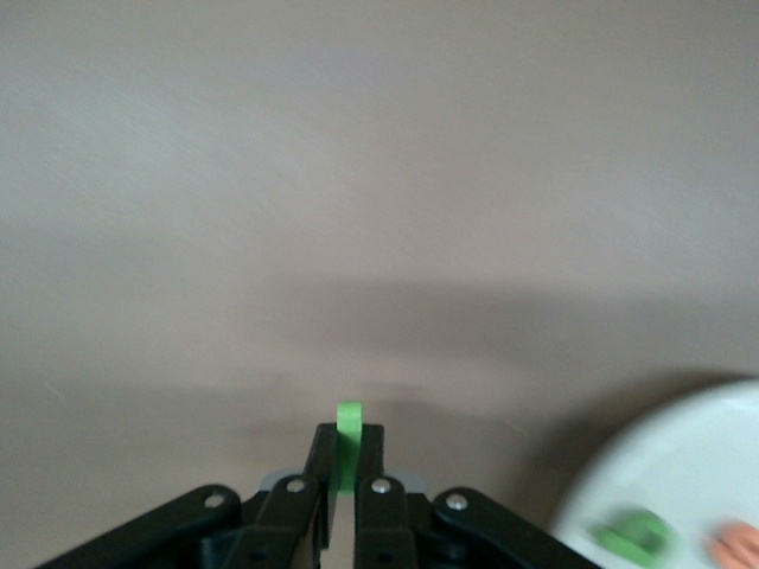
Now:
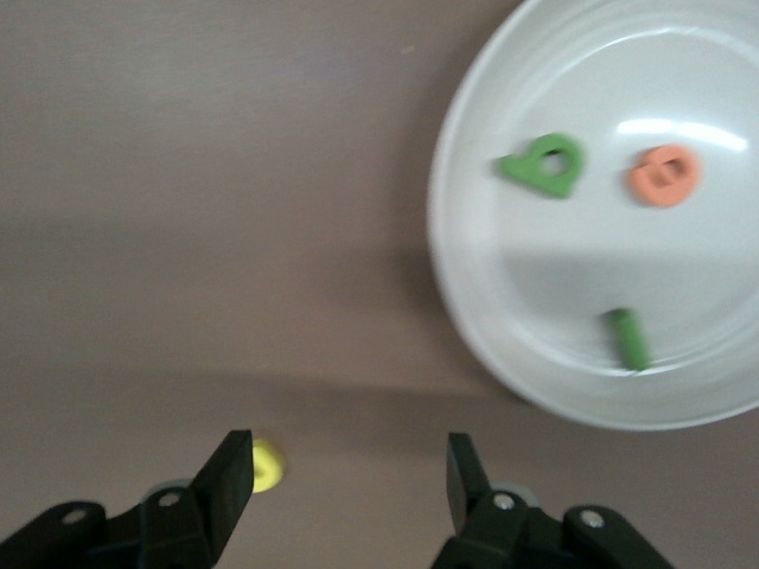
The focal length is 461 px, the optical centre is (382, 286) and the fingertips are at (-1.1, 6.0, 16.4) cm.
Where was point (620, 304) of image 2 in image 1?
out of view
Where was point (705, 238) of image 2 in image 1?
out of view
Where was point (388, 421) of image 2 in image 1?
out of view
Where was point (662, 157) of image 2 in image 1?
[741, 537]
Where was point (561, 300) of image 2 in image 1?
out of view
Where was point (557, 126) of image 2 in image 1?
[649, 499]
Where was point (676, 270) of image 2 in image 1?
out of view
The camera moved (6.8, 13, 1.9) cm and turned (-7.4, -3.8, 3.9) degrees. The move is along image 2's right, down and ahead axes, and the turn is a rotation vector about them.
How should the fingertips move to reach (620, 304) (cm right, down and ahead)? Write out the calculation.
In image 1: out of view, so can't triangulate
Estimated depth ≈ 21.0 cm
Right of the camera ≈ 11.0 cm
Down from the camera ≈ 0.8 cm
Offset = (right, down, depth) - fingertips = (11.0, 0.8, 21.0) - (-1.1, 6.0, 16.4) = (12.1, -5.2, 4.6) cm
Between the fingers? no
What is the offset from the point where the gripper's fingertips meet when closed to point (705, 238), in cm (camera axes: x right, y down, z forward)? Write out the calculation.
In image 1: out of view, so can't triangulate
Estimated depth ≈ 20.2 cm
Right of the camera = (x - centre x) * depth / focal length = (705 - 382) * 20.2 / 461 = 14.2 cm
Down from the camera = (y - centre y) * depth / focal length = (238 - 286) * 20.2 / 461 = -2.1 cm
Offset = (right, down, depth) - fingertips = (14.2, -2.1, 20.2) - (-1.1, 6.0, 16.4) = (15.3, -8.1, 3.8) cm
Between the fingers? no
